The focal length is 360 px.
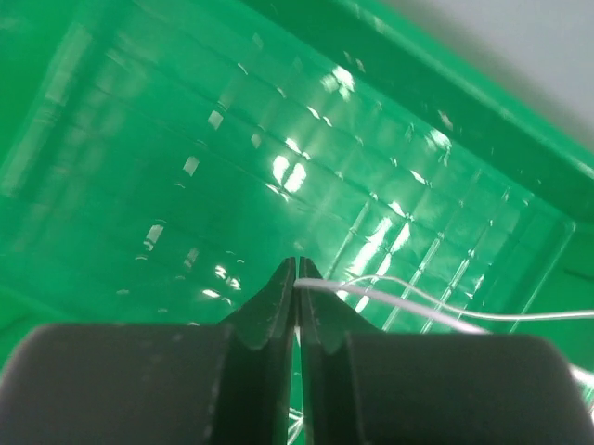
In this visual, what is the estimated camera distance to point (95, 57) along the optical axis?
206 millimetres

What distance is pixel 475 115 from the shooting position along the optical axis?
19.0 centimetres

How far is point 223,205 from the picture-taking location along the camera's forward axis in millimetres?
227

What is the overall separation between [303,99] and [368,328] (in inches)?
6.90

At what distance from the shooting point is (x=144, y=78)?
0.21 meters

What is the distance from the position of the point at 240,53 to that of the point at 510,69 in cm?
17.5

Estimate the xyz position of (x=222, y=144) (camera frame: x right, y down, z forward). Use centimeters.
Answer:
(-4.6, -5.1, 22.2)

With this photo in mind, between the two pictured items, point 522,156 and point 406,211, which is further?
point 406,211

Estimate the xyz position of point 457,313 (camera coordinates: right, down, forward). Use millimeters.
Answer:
(113, 61, 256)

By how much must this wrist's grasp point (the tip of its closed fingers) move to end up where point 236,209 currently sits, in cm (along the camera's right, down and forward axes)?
(-3.8, -2.9, 7.9)

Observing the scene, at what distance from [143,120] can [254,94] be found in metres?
0.07

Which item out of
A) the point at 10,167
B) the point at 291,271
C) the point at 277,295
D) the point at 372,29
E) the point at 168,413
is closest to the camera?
the point at 168,413

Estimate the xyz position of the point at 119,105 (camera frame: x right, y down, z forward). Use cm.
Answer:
(-10.5, -7.2, 21.2)

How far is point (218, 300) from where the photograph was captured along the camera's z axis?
0.768 ft

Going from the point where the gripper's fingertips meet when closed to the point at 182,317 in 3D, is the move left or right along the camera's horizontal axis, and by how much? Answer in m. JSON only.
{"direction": "left", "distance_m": 0.073}

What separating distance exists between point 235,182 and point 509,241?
0.19 metres

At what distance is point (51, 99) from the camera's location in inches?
8.02

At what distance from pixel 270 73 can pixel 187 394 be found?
0.707 feet

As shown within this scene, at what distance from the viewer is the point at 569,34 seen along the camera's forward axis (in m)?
0.23

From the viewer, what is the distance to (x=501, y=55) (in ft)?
0.77

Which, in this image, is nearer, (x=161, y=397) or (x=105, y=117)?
(x=161, y=397)

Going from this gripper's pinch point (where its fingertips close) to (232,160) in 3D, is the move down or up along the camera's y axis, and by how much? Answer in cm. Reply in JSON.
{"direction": "up", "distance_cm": 5.9}

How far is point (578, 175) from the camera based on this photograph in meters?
0.19

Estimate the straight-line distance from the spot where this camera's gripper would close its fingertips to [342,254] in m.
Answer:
0.10

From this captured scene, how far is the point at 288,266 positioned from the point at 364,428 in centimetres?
9.9

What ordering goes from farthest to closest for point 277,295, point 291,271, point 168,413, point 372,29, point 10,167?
1. point 10,167
2. point 372,29
3. point 291,271
4. point 277,295
5. point 168,413

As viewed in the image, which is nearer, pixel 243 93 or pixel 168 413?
pixel 168 413
